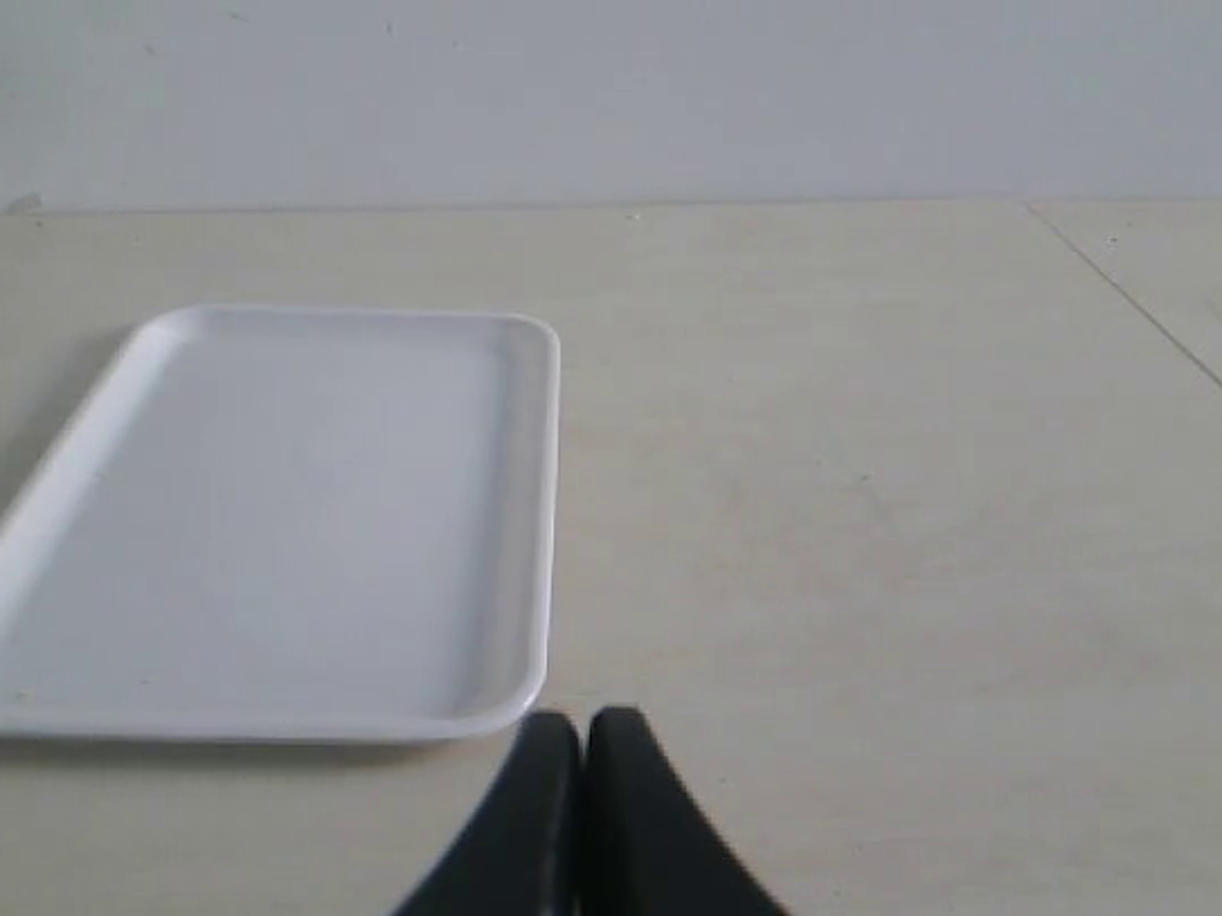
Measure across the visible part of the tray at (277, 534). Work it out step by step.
Physical size ≈ 19.6 cm
Edge pixels: (5, 517), (552, 531)
Size in the image = sqrt((552 - 5)^2 + (531 - 517)^2) = 547 px
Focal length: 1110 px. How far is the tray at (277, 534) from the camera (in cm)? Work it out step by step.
Distance = focal length * physical size / size in the image = 1110 * 19.6 / 547 = 39.8 cm
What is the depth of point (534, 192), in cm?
65.8
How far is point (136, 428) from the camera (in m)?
0.46
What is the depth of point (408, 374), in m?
0.50
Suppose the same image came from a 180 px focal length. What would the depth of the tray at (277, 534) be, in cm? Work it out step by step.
Distance = focal length * physical size / size in the image = 180 * 19.6 / 547 = 6.4 cm
